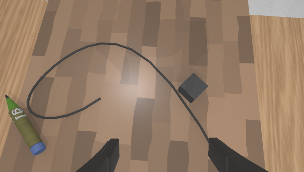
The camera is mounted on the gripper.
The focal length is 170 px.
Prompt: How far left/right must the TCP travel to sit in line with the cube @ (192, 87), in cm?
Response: It's 4.9 cm to the right.

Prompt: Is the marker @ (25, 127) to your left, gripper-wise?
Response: Yes.

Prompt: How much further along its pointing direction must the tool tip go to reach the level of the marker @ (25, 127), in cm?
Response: Looks like 10.7 cm.

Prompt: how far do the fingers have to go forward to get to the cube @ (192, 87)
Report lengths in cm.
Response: Estimated 10.8 cm.

